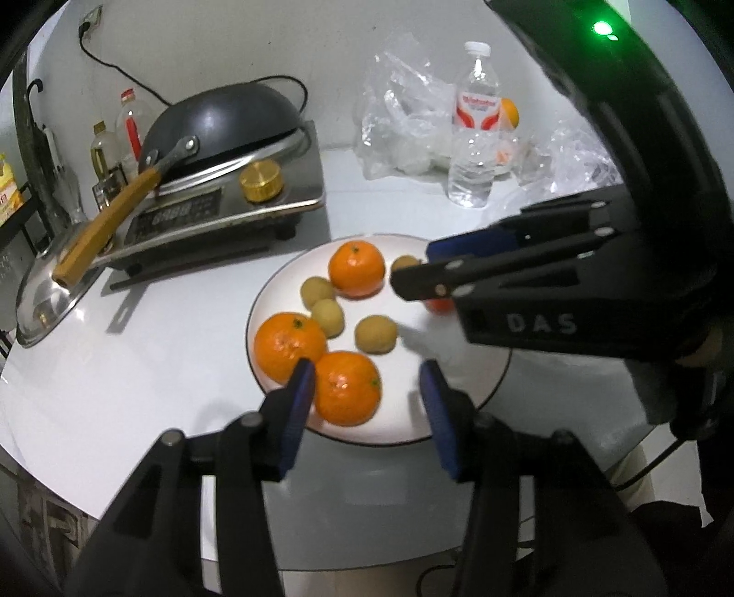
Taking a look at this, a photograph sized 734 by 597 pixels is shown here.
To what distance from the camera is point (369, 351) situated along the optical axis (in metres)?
0.174

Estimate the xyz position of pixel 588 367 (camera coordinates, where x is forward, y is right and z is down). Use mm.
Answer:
(163, 175, 55)

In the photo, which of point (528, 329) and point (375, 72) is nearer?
point (528, 329)

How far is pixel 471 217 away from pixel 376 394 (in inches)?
10.77

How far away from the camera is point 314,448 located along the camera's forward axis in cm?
14.6

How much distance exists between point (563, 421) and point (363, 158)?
419mm

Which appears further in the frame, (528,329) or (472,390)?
(472,390)

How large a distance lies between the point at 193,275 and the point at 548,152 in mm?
484

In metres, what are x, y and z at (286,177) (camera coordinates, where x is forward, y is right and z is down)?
(0.253, -0.078, -0.119)

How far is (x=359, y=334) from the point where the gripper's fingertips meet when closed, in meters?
0.044

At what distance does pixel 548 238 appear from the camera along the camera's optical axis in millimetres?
120

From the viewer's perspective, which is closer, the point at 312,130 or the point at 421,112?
the point at 421,112

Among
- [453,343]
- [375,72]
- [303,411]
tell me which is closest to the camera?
[303,411]

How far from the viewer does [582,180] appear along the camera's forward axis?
0.274 meters

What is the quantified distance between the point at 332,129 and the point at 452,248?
0.556 metres

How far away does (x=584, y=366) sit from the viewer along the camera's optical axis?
0.536 feet

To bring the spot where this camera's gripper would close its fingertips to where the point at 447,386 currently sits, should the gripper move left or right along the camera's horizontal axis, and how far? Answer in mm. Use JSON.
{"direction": "right", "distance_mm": 31}

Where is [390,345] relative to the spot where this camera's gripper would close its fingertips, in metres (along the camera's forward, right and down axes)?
(0.044, 0.017, -0.004)

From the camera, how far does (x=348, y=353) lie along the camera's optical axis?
0.147 m

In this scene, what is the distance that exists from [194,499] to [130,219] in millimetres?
324

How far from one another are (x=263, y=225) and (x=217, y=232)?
52 millimetres

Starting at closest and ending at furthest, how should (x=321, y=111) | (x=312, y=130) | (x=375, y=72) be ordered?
(x=375, y=72)
(x=312, y=130)
(x=321, y=111)

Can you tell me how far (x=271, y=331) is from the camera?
0.491 feet

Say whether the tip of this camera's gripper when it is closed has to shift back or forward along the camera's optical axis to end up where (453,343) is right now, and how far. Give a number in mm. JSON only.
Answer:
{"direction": "forward", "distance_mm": 56}

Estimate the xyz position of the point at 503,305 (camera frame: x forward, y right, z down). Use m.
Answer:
(0.066, 0.036, 0.002)

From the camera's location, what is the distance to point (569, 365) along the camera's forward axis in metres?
0.166

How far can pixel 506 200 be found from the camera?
27.0cm
